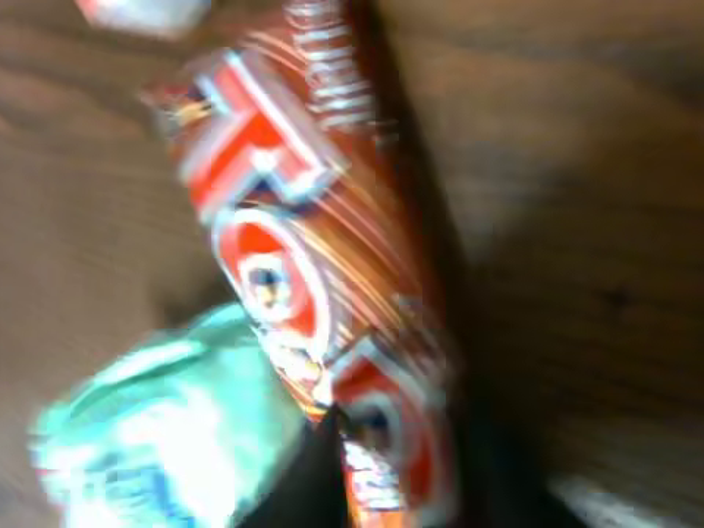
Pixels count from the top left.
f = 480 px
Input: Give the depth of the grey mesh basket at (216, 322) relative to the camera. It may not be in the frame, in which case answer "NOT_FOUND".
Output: NOT_FOUND
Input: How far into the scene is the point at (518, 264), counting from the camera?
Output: 8.4 centimetres
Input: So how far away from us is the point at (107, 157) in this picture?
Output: 15.6 centimetres
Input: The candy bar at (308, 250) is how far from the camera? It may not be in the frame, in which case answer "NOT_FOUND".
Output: 8.3 centimetres
